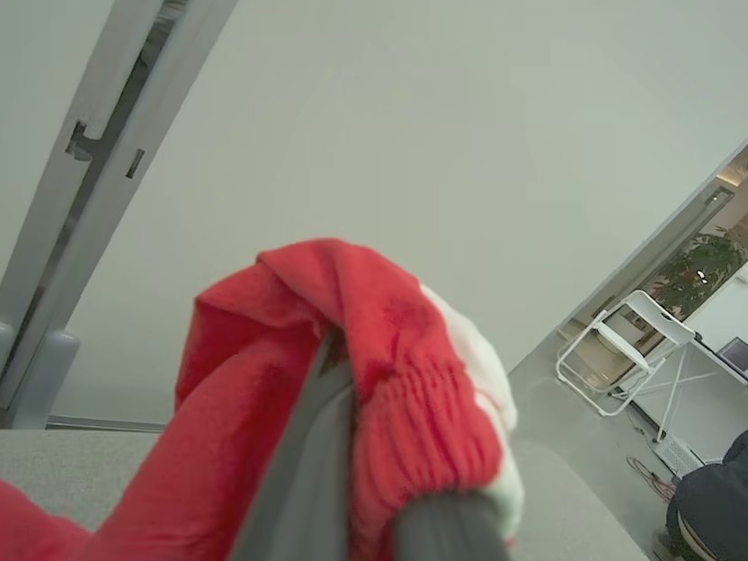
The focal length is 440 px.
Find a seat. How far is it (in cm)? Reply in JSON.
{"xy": [638, 303], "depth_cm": 282.2}
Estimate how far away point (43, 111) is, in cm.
39.4
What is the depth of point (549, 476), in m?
0.769
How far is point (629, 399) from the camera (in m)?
3.267
